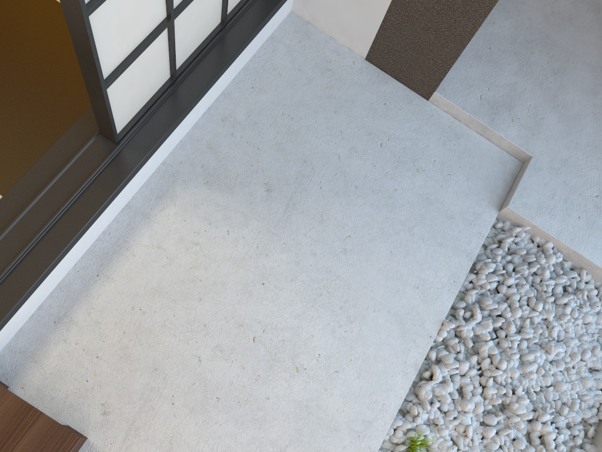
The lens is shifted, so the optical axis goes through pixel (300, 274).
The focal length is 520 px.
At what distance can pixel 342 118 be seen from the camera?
6.65 ft

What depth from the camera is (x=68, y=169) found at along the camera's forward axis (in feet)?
5.23

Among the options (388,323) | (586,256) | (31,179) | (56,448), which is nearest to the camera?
(56,448)

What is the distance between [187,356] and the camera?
5.40ft

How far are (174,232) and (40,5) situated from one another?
0.89 m

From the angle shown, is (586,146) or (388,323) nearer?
(388,323)

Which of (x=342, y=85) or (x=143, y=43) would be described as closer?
(x=143, y=43)

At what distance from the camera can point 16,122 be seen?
1622 millimetres

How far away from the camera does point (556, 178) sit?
2.07m

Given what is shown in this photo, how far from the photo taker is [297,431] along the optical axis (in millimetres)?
1644

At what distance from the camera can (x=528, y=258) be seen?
2.00 metres

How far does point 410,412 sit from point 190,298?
0.84 metres

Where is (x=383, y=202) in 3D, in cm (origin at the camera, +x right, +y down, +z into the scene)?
(31, -27, 195)

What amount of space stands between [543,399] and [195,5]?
1.77 meters

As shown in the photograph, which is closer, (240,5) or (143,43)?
(143,43)

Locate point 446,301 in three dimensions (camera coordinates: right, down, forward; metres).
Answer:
(0.53, 0.10, 1.88)

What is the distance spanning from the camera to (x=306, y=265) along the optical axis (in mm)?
1816

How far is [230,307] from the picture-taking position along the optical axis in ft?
5.64

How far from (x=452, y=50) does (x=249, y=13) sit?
0.75 meters

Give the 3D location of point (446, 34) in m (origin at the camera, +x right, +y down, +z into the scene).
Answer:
(0.52, -0.85, 1.84)

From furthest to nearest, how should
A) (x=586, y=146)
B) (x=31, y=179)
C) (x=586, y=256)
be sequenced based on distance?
(x=586, y=146)
(x=586, y=256)
(x=31, y=179)

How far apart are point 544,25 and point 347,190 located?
4.15 feet

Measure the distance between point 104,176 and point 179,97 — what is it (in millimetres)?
378
